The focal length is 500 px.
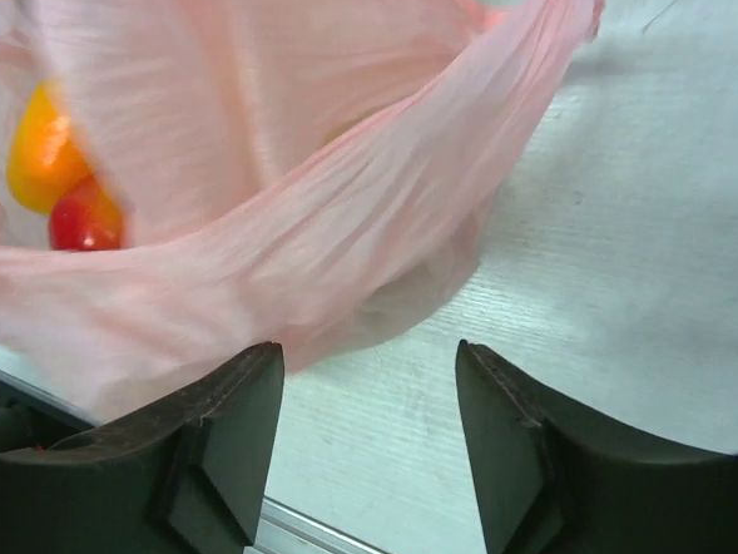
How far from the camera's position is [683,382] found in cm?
20.2

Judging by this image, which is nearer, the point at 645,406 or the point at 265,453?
the point at 265,453

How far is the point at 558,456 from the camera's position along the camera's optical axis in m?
0.069

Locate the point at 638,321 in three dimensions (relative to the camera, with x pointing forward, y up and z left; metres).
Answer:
(0.206, -0.019, -0.114)

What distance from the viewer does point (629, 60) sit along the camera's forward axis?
7.50 inches

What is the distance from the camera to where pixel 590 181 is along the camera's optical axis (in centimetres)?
20.5

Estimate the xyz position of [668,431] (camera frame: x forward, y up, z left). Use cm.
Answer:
(20.9, -6.6, -12.9)

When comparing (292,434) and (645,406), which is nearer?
(645,406)

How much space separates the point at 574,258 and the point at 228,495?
173 mm

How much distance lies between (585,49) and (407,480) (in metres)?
0.230

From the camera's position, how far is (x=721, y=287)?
0.190 metres

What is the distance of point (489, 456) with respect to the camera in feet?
0.358

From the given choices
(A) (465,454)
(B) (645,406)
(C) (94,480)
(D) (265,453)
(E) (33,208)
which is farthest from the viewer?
(E) (33,208)

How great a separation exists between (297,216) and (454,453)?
170 mm

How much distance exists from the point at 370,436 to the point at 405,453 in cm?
2.2

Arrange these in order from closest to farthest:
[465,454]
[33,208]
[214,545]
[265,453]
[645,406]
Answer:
[214,545]
[265,453]
[645,406]
[465,454]
[33,208]

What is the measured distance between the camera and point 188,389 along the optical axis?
10.1 centimetres

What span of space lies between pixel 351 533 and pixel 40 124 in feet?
0.988

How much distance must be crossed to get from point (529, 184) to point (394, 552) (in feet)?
0.740

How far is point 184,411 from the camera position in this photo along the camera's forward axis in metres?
0.089

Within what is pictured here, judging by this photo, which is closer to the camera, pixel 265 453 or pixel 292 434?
pixel 265 453

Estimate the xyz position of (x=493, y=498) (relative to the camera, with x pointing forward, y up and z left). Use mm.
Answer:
(106, -48, -27)

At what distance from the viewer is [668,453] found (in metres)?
0.064
